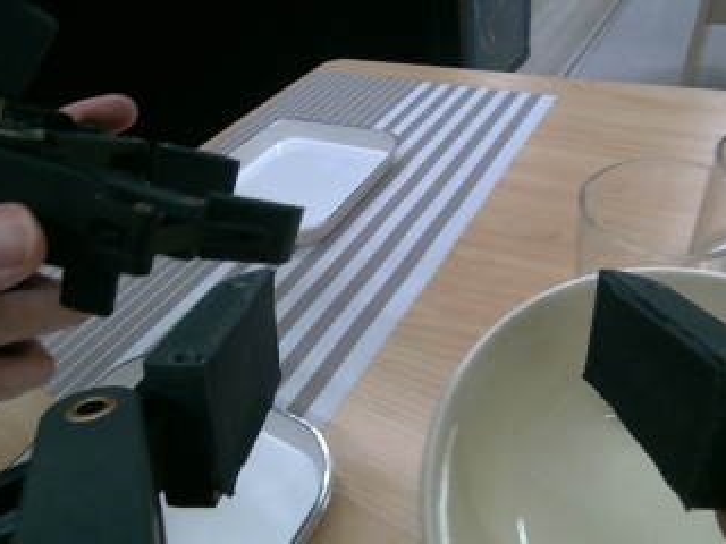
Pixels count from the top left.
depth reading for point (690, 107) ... 0.412 meters
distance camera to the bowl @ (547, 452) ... 0.168 meters
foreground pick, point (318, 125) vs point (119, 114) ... point (119, 114)
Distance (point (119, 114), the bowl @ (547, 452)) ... 0.240 meters
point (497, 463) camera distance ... 0.154 meters
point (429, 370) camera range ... 0.269 meters
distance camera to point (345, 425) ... 0.255 meters
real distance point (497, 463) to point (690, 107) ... 0.410 meters
